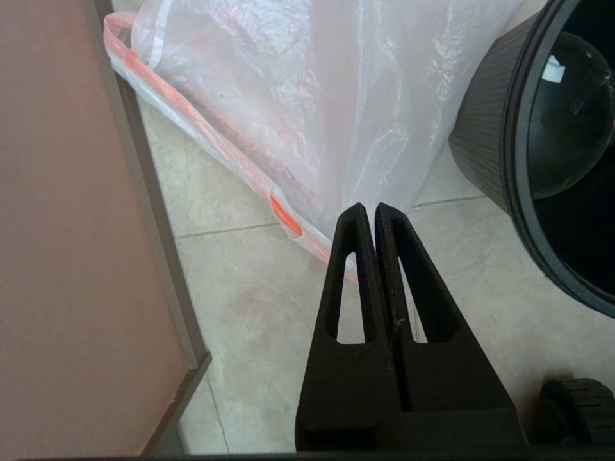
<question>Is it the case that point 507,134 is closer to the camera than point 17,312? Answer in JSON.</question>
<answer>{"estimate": true}</answer>
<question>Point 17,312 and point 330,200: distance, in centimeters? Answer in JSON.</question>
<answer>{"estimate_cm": 32.2}</answer>
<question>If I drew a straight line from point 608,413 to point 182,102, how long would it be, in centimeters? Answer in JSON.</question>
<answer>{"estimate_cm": 61.1}</answer>
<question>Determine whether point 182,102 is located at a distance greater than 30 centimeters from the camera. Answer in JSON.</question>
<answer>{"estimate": true}</answer>
